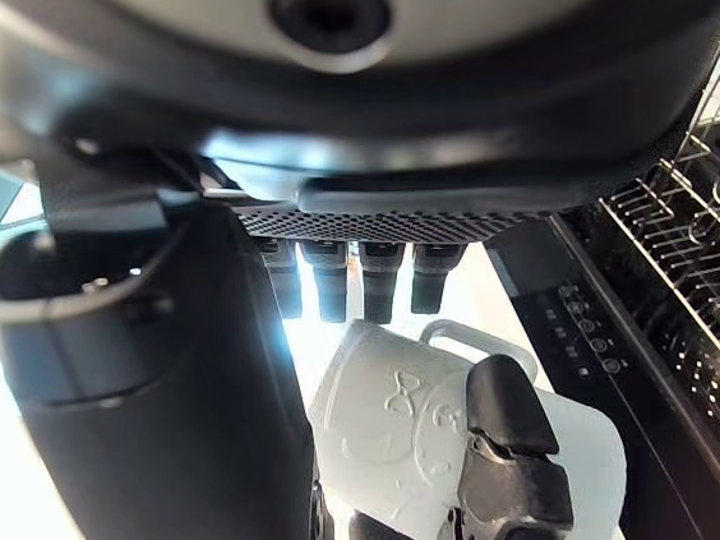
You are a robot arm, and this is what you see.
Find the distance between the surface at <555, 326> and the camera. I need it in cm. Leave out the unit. 39.8
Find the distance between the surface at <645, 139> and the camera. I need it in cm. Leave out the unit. 5.8
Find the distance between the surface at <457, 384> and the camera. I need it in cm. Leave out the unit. 12.7
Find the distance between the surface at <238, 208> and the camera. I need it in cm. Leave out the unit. 8.3
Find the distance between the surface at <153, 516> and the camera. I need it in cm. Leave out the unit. 5.7
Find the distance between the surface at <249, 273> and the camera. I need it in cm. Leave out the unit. 6.9
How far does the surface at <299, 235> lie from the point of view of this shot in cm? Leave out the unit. 10.0
